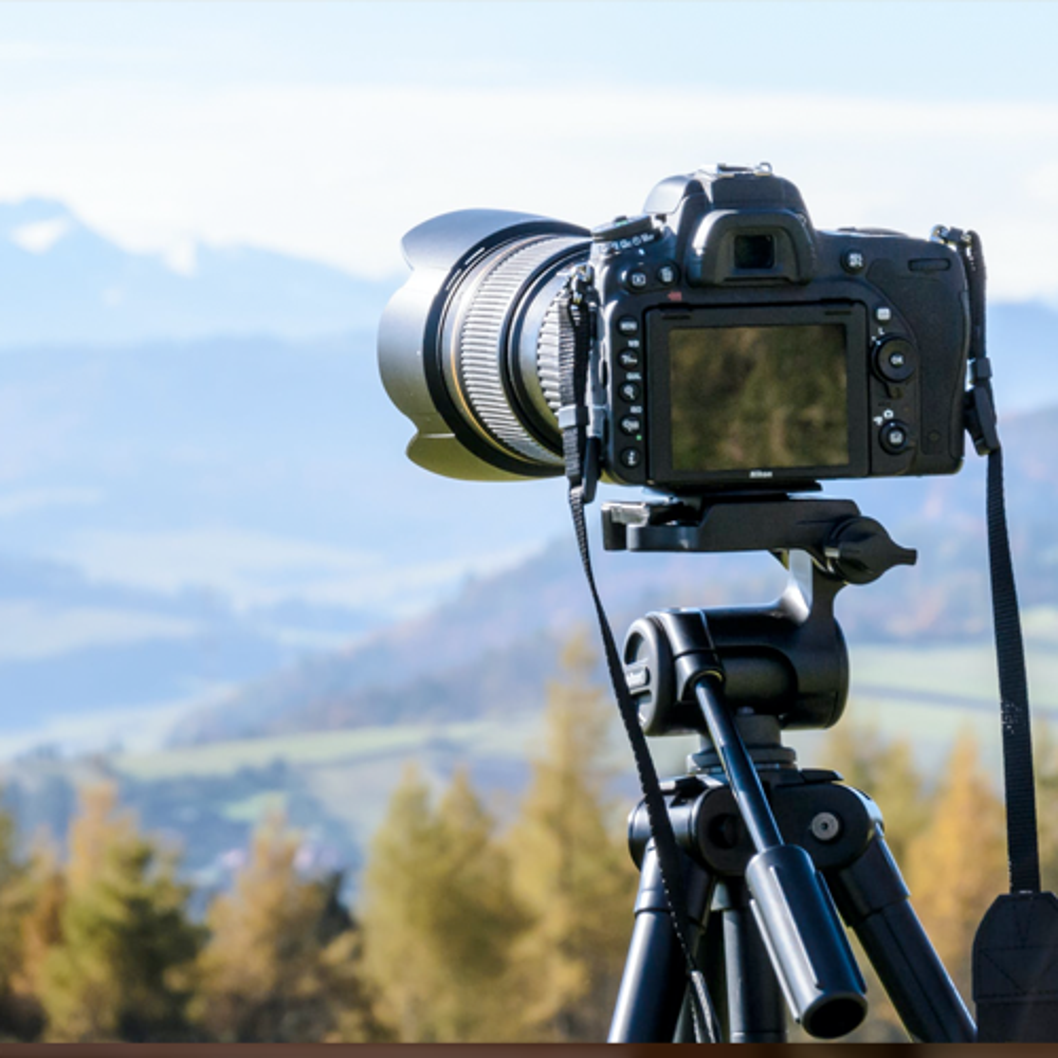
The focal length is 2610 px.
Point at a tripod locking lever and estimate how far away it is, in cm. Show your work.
Position in the image: (788, 894)
Opposite edges: (703, 623), (843, 1033)
Apparent size = √((843 − 703)² + (1033 − 623)²) = 433 px
True size ≈ 14.4 cm
Distance = focal length × true size / apparent size = 2610 × 14.4 / 433 = 86.8 cm
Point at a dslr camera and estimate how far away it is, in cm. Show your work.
Position in the image: (684, 343)
Opposite edges: (379, 335), (963, 348)
Apparent size = √((963 − 379)² + (348 − 335)²) = 584 px
True size ≈ 21.3 cm
Distance = focal length × true size / apparent size = 2610 × 21.3 / 584 = 95.2 cm
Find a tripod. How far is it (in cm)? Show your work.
Position in the image: (764, 796)
Opposite edges: (735, 500), (786, 1037)
Apparent size = √((786 − 735)² + (1037 − 500)²) = 539 px
True size ≈ 19.7 cm
Distance = focal length × true size / apparent size = 2610 × 19.7 / 539 = 95.4 cm
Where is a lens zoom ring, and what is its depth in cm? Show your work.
Position in the image: (491, 345)
Opposite edges: (496, 436), (511, 252)
Apparent size = √((511 − 496)² + (436 − 252)²) = 185 px
True size ≈ 7.7 cm
Distance = focal length × true size / apparent size = 2610 × 7.7 / 185 = 108.6 cm
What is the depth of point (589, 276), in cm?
94.5
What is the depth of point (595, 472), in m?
0.940
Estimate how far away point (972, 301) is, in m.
0.975
